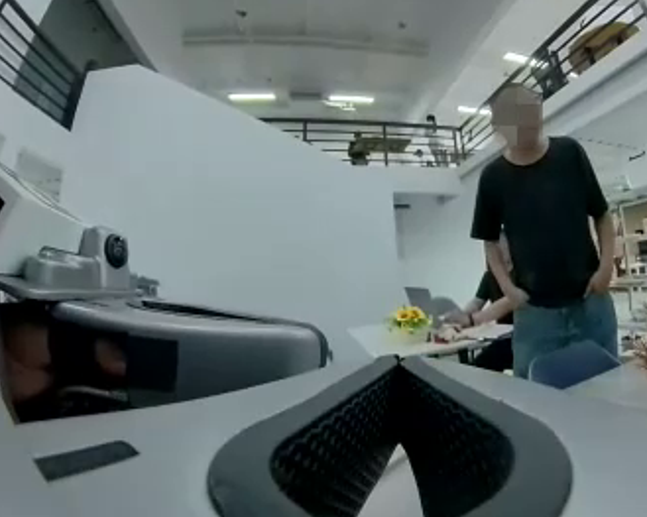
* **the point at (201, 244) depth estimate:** 2.9 m
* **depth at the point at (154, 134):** 2.9 m
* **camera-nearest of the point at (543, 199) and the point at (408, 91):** the point at (543, 199)
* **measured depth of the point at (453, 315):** 1.5 m
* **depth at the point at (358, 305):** 3.1 m
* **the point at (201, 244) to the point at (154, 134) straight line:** 1.3 m
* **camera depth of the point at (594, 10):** 1.6 m
